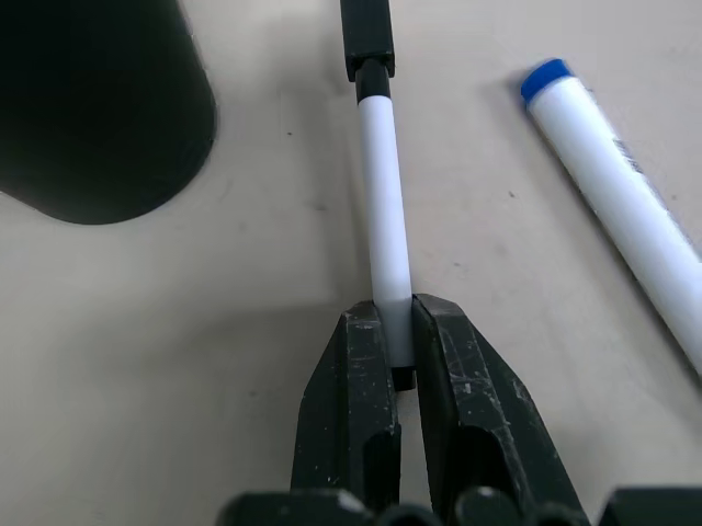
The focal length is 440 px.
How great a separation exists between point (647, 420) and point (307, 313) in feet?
0.277

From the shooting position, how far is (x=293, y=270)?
4.44 inches

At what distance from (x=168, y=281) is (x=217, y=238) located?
0.017 m

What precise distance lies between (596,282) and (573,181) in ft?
0.097

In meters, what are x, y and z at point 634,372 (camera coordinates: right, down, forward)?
(0.069, 0.026, 0.103)

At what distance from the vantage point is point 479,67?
131 mm

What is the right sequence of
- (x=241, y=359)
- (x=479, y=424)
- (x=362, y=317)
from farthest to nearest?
(x=241, y=359), (x=362, y=317), (x=479, y=424)

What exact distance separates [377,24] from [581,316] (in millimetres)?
91

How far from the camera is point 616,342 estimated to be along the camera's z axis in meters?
0.106

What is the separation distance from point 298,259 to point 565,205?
0.243ft

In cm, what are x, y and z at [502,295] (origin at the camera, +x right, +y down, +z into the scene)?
(3.9, 0.8, 11.0)

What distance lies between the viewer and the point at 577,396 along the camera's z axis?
102 millimetres

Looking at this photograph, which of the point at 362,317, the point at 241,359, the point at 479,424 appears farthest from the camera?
the point at 241,359

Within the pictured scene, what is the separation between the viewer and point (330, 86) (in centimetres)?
13.1

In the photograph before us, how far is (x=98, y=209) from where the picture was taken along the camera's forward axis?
11.2 centimetres

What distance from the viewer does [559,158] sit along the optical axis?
0.397 feet

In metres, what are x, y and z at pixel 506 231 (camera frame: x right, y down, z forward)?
(0.042, -0.009, 0.116)

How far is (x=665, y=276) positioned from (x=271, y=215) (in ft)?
0.324

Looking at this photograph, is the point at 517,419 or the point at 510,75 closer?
the point at 517,419

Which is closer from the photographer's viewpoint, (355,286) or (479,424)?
(479,424)

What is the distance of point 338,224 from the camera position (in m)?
0.117

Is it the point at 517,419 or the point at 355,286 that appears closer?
the point at 517,419

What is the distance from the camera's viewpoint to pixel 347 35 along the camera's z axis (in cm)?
11.1
